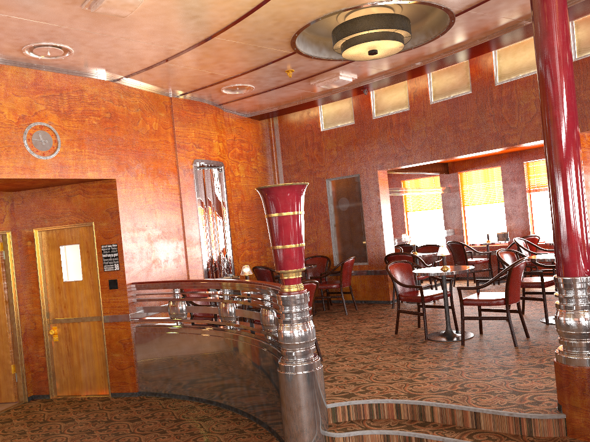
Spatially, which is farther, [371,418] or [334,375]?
[334,375]

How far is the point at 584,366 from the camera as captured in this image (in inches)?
129

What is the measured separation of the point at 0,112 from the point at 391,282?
5712 mm

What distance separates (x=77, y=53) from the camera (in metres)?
5.32

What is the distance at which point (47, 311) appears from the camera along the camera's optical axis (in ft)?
20.9

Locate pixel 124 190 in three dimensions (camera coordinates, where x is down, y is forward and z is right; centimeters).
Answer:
(-35, 620, -194)

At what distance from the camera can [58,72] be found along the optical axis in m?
5.69

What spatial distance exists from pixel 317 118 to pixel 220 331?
15.6 feet

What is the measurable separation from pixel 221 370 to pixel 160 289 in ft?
4.00

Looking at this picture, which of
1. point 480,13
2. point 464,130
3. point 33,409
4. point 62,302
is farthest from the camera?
point 464,130

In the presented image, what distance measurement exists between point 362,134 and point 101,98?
402 centimetres

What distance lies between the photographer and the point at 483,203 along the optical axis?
33.3ft

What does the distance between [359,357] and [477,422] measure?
1759mm

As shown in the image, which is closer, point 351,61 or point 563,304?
point 563,304

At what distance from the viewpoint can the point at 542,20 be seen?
3.37m

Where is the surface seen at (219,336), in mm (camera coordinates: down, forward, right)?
(1141, 5364, -747)

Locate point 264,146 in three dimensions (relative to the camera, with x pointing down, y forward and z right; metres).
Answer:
(-1.27, 9.27, -0.52)

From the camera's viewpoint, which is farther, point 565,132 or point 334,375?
point 334,375

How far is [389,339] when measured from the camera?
5916 millimetres

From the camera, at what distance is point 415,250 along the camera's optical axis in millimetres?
8388

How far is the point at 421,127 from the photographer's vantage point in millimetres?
7795

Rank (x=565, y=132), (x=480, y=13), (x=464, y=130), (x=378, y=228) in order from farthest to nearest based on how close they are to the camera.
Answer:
1. (x=378, y=228)
2. (x=464, y=130)
3. (x=480, y=13)
4. (x=565, y=132)

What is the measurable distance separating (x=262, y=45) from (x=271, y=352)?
10.2 feet
